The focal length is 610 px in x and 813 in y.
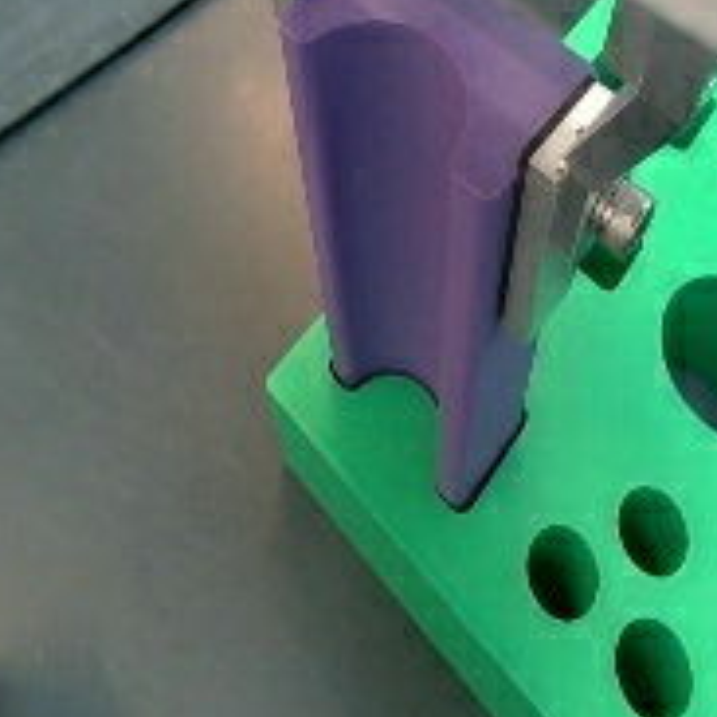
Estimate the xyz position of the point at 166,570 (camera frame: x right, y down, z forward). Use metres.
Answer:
(-0.072, 0.059, 0.235)

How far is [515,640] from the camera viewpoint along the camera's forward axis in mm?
174

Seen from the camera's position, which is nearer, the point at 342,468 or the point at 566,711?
the point at 566,711

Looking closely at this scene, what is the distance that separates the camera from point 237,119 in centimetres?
32.3

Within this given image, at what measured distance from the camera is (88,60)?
33.7 centimetres

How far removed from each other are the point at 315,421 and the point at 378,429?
2.1 centimetres

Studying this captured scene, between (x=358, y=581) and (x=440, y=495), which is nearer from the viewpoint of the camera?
(x=440, y=495)

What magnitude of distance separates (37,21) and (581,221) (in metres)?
0.325

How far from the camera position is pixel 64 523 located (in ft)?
0.797

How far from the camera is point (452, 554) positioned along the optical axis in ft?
0.603

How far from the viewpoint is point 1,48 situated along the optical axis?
0.319 meters

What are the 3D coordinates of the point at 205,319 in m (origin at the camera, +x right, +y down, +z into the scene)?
(-0.068, -0.013, 0.277)

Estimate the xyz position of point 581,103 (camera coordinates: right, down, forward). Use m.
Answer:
(0.040, -0.034, 0.106)

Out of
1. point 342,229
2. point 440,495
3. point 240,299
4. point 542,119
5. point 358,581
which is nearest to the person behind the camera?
point 542,119

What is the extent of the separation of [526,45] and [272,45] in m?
0.261

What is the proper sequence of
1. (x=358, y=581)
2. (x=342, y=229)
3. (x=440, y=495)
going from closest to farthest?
(x=342, y=229), (x=440, y=495), (x=358, y=581)

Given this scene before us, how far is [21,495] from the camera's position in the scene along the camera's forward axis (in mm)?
248

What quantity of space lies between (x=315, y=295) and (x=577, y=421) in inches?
5.05

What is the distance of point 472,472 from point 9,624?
174 mm

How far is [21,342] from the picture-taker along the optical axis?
0.274 m

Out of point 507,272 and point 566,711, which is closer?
point 507,272

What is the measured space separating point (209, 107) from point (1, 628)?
0.205 m

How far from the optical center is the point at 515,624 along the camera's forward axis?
0.576 ft
